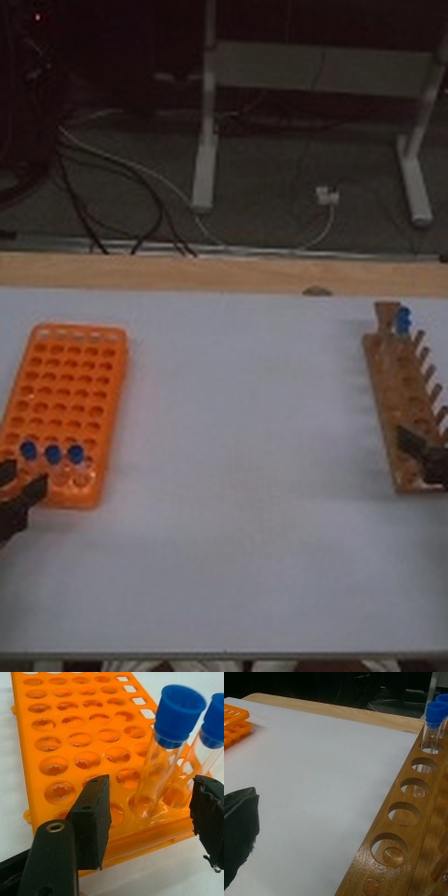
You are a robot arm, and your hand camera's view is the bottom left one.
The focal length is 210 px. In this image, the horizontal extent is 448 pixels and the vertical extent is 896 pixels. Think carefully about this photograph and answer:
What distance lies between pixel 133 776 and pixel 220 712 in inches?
2.99

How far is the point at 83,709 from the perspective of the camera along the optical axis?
18.7 centimetres

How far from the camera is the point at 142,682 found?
0.330m

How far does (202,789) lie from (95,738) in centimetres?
10.0

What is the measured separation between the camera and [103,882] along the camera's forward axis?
0.144 meters

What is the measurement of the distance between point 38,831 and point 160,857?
112 millimetres

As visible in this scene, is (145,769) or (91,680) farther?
(91,680)

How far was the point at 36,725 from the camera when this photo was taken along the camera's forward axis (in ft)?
0.562

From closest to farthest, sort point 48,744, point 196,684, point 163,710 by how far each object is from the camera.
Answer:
point 163,710 < point 48,744 < point 196,684

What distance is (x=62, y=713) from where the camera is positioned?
0.180m

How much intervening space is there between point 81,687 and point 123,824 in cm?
15.3

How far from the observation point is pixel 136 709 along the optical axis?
7.63 inches

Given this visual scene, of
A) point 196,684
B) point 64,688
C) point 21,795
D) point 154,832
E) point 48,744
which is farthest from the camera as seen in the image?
point 196,684

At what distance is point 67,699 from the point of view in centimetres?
19.4

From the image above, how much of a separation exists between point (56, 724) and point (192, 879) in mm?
157

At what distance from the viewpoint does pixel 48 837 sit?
0.223 ft

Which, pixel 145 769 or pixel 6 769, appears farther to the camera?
pixel 6 769

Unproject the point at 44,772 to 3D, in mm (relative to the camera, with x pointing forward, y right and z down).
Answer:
(141, -43, -7)

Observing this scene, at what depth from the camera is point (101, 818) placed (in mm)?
82

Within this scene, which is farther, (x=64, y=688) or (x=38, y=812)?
(x=64, y=688)

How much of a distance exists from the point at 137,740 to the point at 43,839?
11.9cm

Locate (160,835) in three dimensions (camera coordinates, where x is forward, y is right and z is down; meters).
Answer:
(0.122, 0.029, 0.031)

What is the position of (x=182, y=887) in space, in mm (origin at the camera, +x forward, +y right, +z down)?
(144, 51, 74)
